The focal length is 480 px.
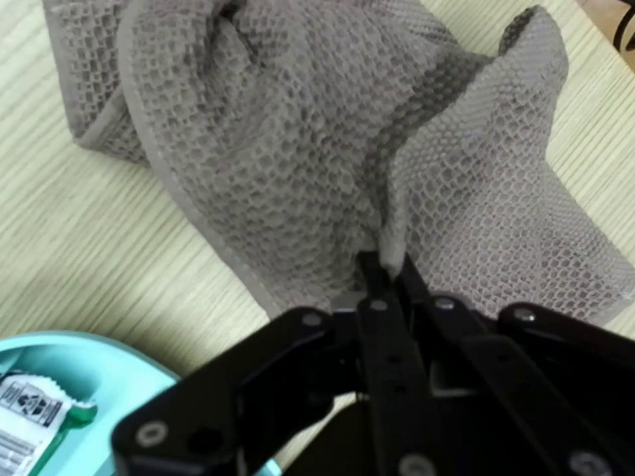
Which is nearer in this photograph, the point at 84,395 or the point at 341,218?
the point at 341,218

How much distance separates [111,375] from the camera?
22.4 centimetres

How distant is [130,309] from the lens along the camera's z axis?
221mm

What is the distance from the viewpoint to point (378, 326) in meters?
0.111

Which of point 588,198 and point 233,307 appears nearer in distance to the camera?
point 233,307

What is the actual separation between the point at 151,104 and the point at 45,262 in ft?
0.330

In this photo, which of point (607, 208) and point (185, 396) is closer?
point (185, 396)

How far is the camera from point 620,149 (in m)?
0.263

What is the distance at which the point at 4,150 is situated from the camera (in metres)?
0.195

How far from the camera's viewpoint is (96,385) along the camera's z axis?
22.3 cm

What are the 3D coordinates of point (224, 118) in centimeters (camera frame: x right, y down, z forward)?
(-3.2, -4.1, 16.4)

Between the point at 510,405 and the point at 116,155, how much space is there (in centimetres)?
16.9

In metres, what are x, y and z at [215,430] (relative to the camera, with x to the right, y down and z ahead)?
(-0.018, 0.034, 0.084)

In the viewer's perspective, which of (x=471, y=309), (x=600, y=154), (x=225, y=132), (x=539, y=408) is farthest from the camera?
(x=600, y=154)

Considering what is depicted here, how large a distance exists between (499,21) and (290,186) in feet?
0.489

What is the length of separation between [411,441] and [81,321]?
18.8 cm

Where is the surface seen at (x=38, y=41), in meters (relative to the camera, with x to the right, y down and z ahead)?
(-0.113, -0.080, 0.190)

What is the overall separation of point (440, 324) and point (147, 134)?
10.8 cm

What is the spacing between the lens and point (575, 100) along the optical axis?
0.824 feet

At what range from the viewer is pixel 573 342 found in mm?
113

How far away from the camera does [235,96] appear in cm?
16.8

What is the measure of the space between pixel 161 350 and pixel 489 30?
0.220 meters

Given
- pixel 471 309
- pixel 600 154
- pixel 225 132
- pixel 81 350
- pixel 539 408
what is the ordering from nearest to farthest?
pixel 539 408
pixel 471 309
pixel 225 132
pixel 81 350
pixel 600 154
